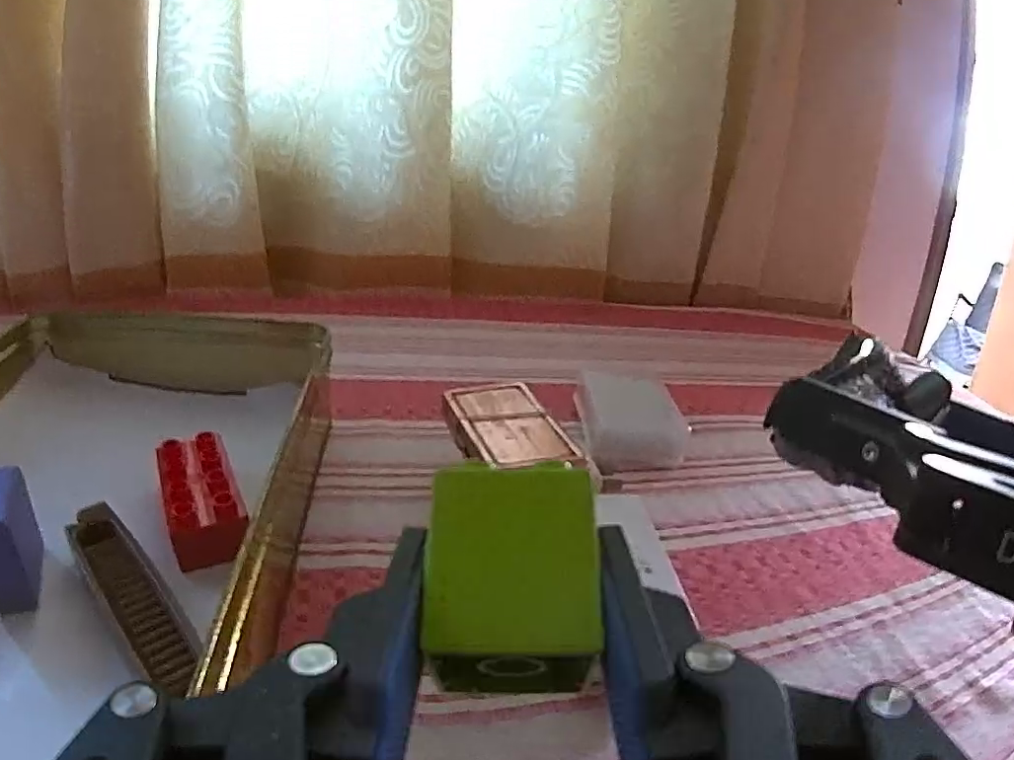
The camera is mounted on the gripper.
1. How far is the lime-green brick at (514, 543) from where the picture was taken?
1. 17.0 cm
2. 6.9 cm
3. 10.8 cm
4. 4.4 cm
3.
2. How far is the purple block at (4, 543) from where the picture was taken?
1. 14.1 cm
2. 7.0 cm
1.
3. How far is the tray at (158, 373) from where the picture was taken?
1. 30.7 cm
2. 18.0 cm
1.
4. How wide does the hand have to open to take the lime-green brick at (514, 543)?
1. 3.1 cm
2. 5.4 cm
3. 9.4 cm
1.
